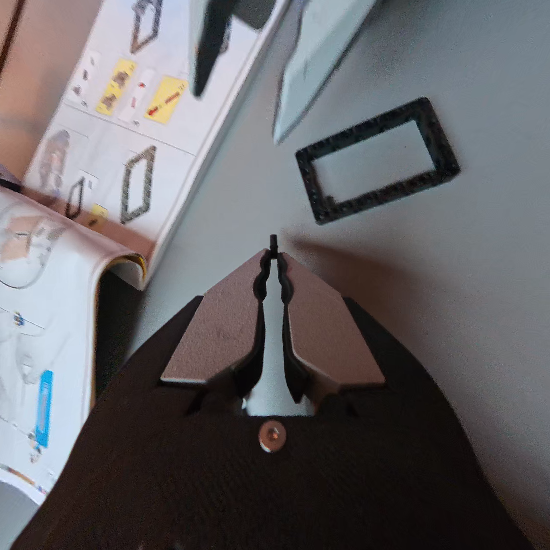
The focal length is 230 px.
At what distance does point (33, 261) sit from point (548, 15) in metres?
0.373

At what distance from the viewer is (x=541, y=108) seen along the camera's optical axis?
135 millimetres

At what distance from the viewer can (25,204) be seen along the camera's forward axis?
196mm

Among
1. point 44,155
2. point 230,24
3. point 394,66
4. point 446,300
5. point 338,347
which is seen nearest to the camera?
point 338,347

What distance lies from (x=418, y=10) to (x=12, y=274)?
0.351 m

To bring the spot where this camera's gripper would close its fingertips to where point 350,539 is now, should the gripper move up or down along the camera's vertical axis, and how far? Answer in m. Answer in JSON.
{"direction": "down", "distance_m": 0.058}

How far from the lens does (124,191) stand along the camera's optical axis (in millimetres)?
203

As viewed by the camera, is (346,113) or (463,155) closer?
(463,155)

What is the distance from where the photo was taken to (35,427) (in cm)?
19.1

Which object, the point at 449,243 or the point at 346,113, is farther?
the point at 346,113

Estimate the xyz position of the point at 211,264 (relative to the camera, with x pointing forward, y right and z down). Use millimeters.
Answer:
(179, -49, -8)

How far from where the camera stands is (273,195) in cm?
17.2

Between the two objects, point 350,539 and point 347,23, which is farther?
point 347,23

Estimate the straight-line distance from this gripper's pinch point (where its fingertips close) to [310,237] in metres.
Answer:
0.029

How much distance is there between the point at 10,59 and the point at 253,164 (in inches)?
14.46

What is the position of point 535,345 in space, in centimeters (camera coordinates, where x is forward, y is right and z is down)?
(12.3, 13.9, 3.7)

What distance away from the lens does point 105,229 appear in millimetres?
204

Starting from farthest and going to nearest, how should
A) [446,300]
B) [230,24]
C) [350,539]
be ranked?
[230,24]
[446,300]
[350,539]

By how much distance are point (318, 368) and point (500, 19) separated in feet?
0.791

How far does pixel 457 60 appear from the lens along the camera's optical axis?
0.149m

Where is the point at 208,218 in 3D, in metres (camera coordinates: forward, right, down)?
(0.184, -0.053, -0.045)

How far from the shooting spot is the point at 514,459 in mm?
120

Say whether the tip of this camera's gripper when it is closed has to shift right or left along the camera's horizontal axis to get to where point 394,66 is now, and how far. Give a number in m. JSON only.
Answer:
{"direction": "right", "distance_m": 0.082}

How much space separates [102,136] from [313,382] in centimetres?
28.1

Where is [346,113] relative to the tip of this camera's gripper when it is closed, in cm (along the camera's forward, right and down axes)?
(1.2, 5.1, -10.0)

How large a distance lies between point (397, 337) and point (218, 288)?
11.2 centimetres

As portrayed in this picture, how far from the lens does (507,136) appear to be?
138 mm
